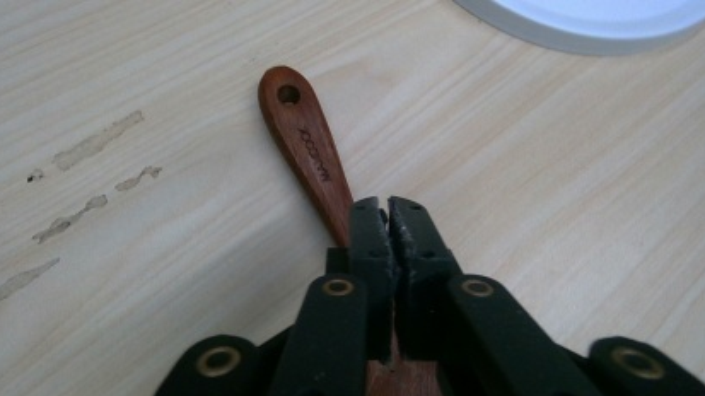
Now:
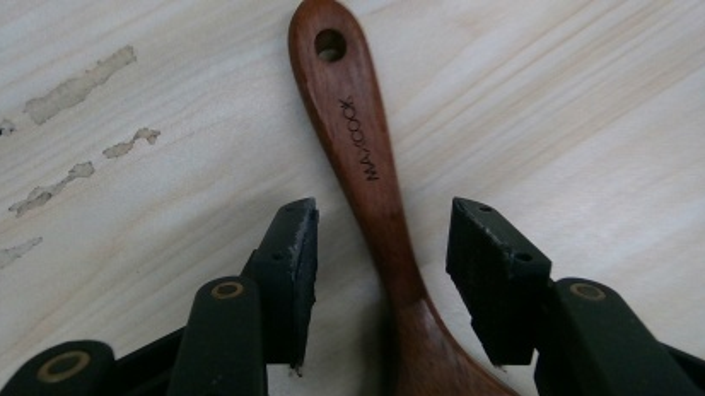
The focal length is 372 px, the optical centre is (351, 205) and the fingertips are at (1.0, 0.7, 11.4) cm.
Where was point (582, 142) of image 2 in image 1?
[481, 150]
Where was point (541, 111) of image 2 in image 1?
[448, 131]
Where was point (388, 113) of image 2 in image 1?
[335, 139]
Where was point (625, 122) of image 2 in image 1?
[508, 134]
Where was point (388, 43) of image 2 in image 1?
[330, 95]
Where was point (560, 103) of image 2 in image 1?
[459, 125]
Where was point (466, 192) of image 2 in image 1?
[401, 191]
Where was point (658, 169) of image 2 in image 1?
[537, 165]
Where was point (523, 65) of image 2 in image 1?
[428, 103]
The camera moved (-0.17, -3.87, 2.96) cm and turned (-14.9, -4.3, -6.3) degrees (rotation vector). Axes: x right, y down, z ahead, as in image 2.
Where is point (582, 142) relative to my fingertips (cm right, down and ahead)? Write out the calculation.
Same point in image 1: (481, 150)
Lens distortion: small
Corrected for the turn = (481, 150) rotated by (14.9, 4.3, 6.3) degrees = (536, 60)
Parallax in y = 60 - 142 = -82 px
Pixels from centre = 60 - 205 = -145 px
Depth = (focal length × move down - pixels from centre × move ahead) / parallax = (372 × (-3.87) - (-145) × 2.96) / (-82) = (-1439.64 - (-429.2)) / (-82) = -1010.44 / (-82) = 12.3 cm
Right of the camera = (x - centre x) × depth / focal length = (582 - 351) × 12.3 / 372 = 7.6 cm
Down from the camera = (y - centre y) × depth / focal length = (142 - 205) × 12.3 / 372 = -2.1 cm
From the fingertips = (right, down, depth) - fingertips = (7.6, -2.1, 12.3) - (1.0, 0.7, 11.4) = (6.6, -2.8, 0.9) cm
Is that point where the fingertips would close? no
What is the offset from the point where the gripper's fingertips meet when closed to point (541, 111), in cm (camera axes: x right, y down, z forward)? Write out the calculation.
Same point in image 1: (448, 131)
Lens distortion: small
Corrected for the turn = (448, 131) rotated by (14.9, 4.3, 6.3) degrees = (503, 34)
Parallax in y = 34 - 111 = -77 px
Pixels from centre = 34 - 205 = -171 px
Depth = (focal length × move down - pixels from centre × move ahead) / parallax = (372 × (-3.87) - (-171) × 2.96) / (-77) = (-1439.64 - (-506.16)) / (-77) = -933.48 / (-77) = 12.1 cm
Right of the camera = (x - centre x) × depth / focal length = (541 - 351) × 12.1 / 372 = 6.2 cm
Down from the camera = (y - centre y) × depth / focal length = (111 - 205) × 12.1 / 372 = -3.1 cm
From the fingertips = (right, down, depth) - fingertips = (6.2, -3.1, 12.1) - (1.0, 0.7, 11.4) = (5.2, -3.8, 0.7) cm
Is that point where the fingertips would close? no
